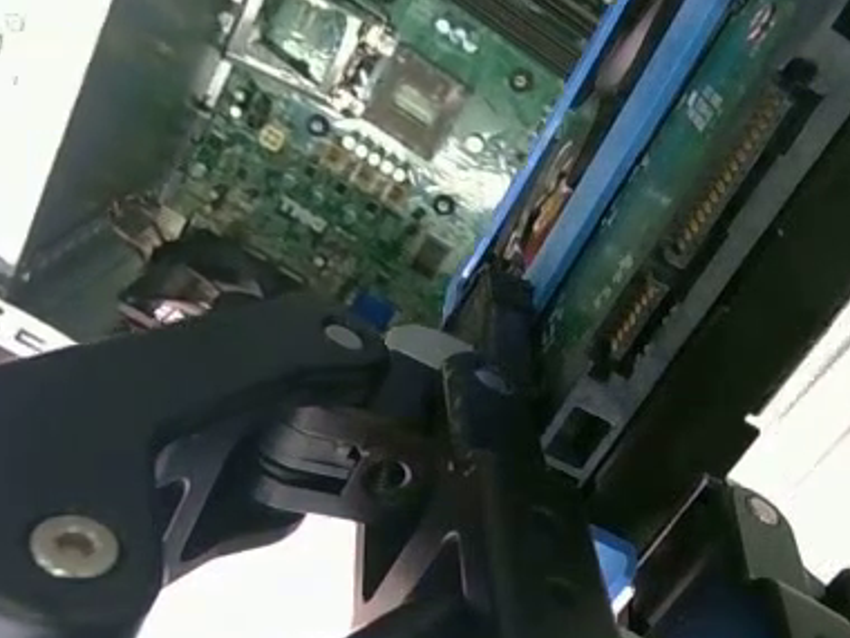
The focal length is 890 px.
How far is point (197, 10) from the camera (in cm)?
37.6
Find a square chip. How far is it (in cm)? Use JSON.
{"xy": [417, 104], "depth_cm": 44.1}
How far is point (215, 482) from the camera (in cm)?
10.2
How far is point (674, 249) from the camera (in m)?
0.12
